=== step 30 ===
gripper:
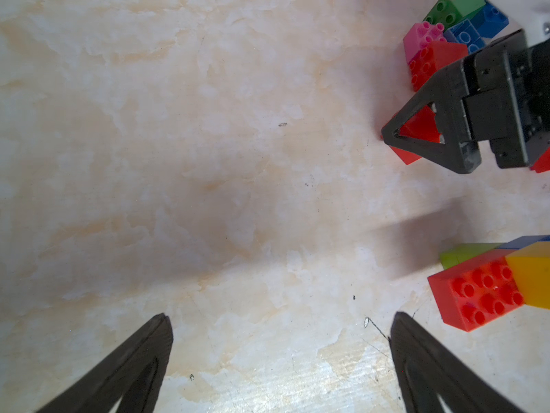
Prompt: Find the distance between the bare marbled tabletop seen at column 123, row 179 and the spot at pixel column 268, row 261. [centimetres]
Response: 13.5

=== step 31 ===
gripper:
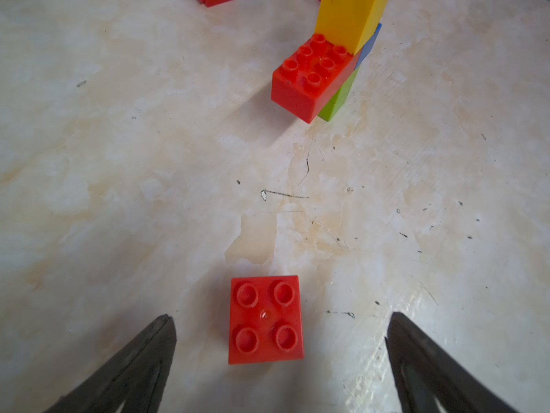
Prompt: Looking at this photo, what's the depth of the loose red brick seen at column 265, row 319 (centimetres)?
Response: 10.4

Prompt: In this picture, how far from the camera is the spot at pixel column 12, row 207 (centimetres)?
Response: 14.7

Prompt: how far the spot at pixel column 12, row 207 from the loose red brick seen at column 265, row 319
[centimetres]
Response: 17.3

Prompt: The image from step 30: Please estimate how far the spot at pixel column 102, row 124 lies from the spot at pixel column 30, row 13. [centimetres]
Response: 11.9

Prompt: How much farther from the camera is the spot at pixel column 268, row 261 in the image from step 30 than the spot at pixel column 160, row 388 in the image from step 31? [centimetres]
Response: 10.7

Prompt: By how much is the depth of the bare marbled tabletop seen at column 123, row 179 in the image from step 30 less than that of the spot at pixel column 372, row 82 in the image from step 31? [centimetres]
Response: 3.5

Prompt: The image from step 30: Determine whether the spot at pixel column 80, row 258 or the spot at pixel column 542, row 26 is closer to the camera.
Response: spot at pixel column 542, row 26

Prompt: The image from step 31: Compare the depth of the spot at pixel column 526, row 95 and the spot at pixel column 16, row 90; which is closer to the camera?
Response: spot at pixel column 16, row 90

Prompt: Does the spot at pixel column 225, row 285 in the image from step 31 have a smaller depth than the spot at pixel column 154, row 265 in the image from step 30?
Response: Yes.

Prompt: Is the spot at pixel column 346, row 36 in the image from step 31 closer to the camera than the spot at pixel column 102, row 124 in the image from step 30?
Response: Yes.

